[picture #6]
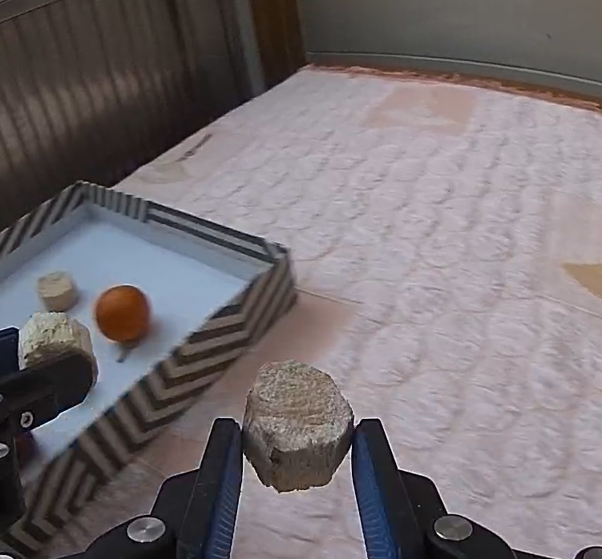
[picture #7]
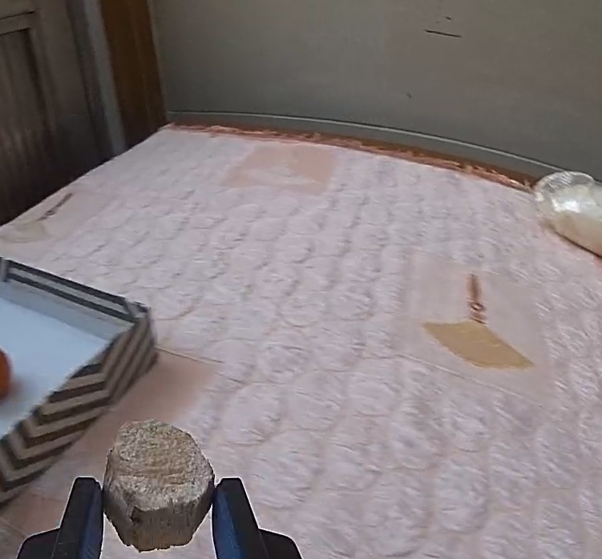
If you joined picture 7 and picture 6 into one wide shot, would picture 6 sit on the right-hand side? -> No.
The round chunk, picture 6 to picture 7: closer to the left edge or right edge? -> Left edge.
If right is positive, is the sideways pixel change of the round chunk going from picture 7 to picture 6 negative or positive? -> Positive.
